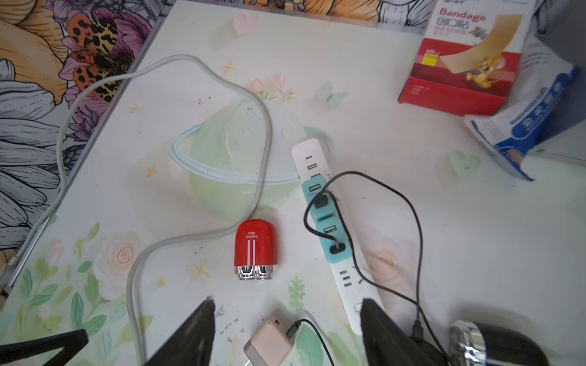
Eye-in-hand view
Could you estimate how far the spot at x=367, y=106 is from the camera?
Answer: 30.0 cm
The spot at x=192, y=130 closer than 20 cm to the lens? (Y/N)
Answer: N
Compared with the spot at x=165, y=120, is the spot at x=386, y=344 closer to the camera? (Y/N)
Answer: Y
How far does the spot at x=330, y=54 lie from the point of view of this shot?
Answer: 33.4 cm
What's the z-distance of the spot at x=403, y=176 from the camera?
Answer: 26.8 cm
